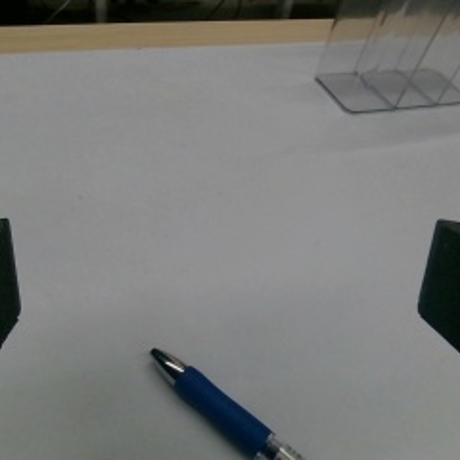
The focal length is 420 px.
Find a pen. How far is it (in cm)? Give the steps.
Location: (221, 403)
Edge pixels: (211, 423), (230, 399)
Size in the image = sqrt((230 - 211)^2 + (423 - 399)^2) = 31 px
True size ≈ 1.2 cm
Distance from the camera = focal length * true size / size in the image = 420 * 1.2 / 31 = 16.3 cm
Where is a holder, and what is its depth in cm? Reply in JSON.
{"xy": [411, 50], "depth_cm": 31.2}
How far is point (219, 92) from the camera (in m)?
0.32
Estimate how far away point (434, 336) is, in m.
0.20
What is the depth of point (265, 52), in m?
0.38
